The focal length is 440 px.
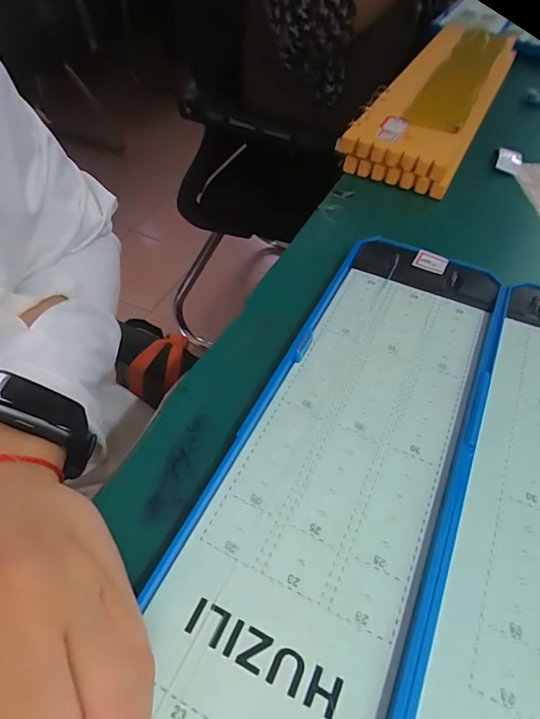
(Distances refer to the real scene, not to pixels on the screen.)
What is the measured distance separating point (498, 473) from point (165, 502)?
0.447 ft

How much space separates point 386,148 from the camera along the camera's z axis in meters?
0.31

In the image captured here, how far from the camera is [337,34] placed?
22.09 inches

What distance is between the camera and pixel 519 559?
16.3 centimetres

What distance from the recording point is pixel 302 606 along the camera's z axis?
15.0 centimetres

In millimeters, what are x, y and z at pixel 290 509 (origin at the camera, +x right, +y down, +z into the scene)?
(8, 59, 170)

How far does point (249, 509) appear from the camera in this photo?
0.17 m

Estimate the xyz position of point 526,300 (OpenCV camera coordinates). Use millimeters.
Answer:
(141, -32, 241)

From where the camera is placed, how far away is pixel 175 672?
0.450ft

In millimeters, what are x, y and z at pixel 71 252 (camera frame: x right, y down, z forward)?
(-127, -69, 280)

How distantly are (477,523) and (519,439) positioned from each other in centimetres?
4.8

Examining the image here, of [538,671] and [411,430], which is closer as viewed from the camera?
[538,671]

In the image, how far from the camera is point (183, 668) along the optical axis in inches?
5.43

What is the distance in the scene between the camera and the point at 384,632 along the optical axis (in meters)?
0.14

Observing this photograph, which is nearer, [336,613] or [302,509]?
[336,613]

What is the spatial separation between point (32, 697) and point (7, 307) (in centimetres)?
19.0

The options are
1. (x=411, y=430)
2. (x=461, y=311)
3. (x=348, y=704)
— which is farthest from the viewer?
(x=461, y=311)

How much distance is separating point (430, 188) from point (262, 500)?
261 millimetres

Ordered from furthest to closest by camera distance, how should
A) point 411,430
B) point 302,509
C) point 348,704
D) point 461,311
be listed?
point 461,311 → point 411,430 → point 302,509 → point 348,704

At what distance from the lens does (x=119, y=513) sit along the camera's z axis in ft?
0.55

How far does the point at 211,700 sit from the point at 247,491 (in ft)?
0.22

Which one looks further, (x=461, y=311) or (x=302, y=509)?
(x=461, y=311)

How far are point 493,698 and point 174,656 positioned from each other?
0.10 meters
